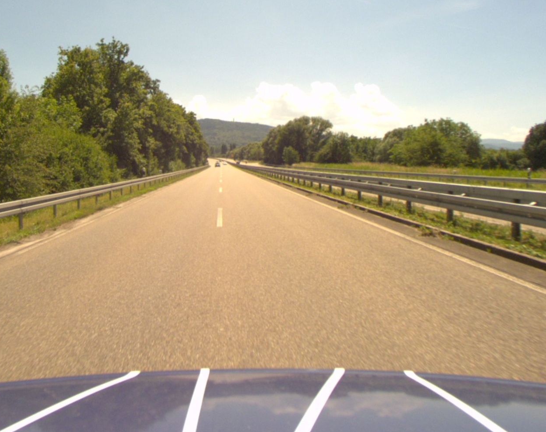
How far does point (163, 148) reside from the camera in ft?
150

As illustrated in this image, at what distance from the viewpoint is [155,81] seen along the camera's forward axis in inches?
1578

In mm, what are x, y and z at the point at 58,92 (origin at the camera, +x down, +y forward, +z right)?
(-9976, 29124, -17689)

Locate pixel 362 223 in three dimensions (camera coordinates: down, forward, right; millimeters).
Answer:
(156, 10642, 2099)

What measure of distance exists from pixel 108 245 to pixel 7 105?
1083 centimetres

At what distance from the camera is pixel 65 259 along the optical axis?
6.81 meters

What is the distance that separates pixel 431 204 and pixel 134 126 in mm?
26038

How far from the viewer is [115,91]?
32.7 meters

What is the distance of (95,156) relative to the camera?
19410 mm

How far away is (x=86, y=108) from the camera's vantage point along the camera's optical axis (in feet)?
91.0

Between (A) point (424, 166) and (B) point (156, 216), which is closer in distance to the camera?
(B) point (156, 216)

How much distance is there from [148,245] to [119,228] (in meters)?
2.61

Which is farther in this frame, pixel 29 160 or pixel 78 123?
pixel 78 123

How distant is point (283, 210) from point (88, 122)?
72.5 ft

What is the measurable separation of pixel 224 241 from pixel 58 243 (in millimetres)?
3620

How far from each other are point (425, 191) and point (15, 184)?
1221cm

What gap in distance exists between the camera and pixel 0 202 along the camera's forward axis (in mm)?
11512

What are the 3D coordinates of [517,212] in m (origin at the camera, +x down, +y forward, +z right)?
(-0.10, 7.24, 3.82)

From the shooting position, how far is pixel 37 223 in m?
10.7

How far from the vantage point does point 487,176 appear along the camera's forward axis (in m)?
31.7

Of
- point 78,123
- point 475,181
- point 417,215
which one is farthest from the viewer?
point 475,181

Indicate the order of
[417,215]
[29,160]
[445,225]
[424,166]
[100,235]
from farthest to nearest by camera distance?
[424,166] > [29,160] > [417,215] > [445,225] > [100,235]
